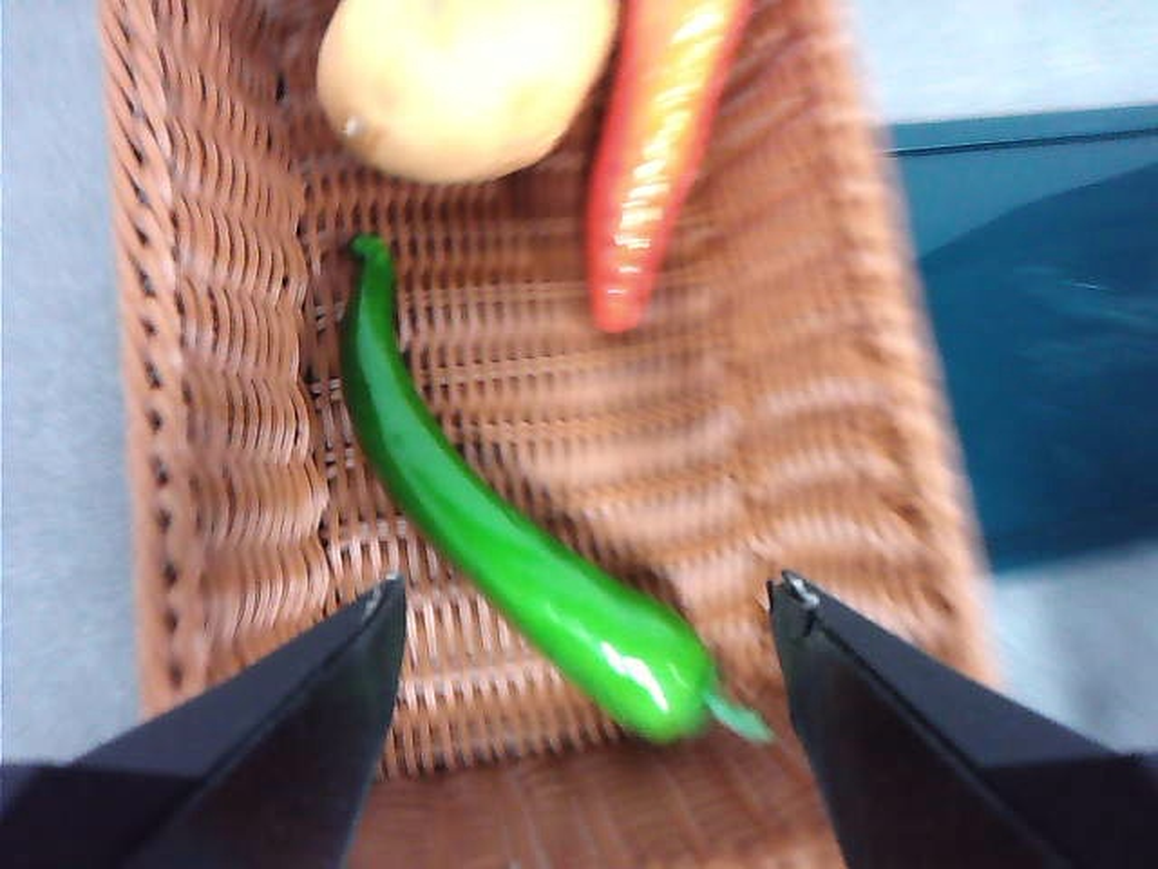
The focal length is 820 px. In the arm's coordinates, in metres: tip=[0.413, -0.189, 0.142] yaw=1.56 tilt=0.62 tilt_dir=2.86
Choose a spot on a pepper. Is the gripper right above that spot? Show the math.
Pepper: pixel (496, 534)
Where the gripper would land: (531, 615)
Gap right in the picture ≈ -0.009 m
Gap up in the picture ≈ 0.021 m
Picture right, in the arm's axes = (cos(yaw), sin(yaw)) = (cos(1.56), sin(1.56)) = (0.011, 1.000)
Picture up, in the arm's axes = (-sin(yaw), cos(yaw)) = (-1.000, 0.011)
Move = gap right · picture right + gap up · picture up = -0.009 · (0.011, 1.000) + 0.021 · (-1.000, 0.011) = (-0.021, -0.009) m
Target = tip + move = (0.413, -0.189) + (-0.021, -0.009) = (0.392, -0.198) m
Distance to move = √((-0.021)² + (-0.009)²) = 0.023 m
Lined up (within 0.02 m)? 0.023 ≥ 0.02, so no
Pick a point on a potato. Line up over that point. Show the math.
Potato: pixel (464, 84)
Where the gripper would land: (531, 615)
Gap right in the picture ≈ -0.022 m
Gap up in the picture ≈ 0.142 m
Picture right, in the arm's axes = (cos(yaw), sin(yaw)) = (cos(1.56), sin(1.56)) = (0.011, 1.000)
Picture up, in the arm's axes = (-sin(yaw), cos(yaw)) = (-1.000, 0.011)
Move = gap right · picture right + gap up · picture up = -0.022 · (0.011, 1.000) + 0.142 · (-1.000, 0.011) = (-0.142, -0.020) m
Target = tip + move = (0.413, -0.189) + (-0.142, -0.020) = (0.271, -0.209) m
Distance to move = √((-0.142)² + (-0.020)²) = 0.143 m
Lined up already (within 0.02 m)? 0.143 ≥ 0.02, so no
